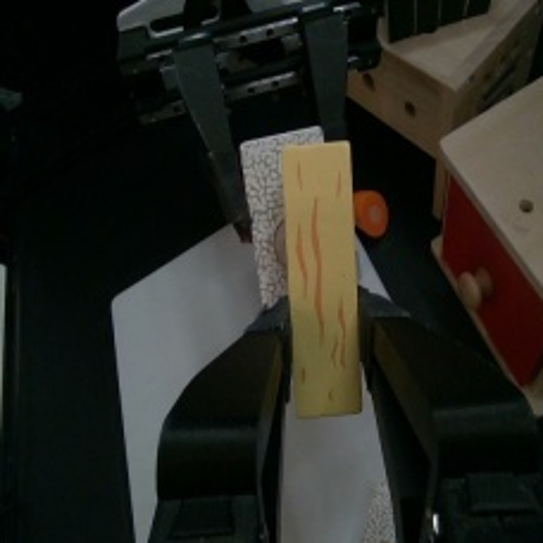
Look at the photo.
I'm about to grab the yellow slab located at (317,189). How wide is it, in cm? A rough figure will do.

About 2 cm.

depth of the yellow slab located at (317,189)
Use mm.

About 131 mm.

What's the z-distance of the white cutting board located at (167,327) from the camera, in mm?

About 388 mm.

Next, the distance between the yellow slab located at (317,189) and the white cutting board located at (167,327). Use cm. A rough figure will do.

About 30 cm.

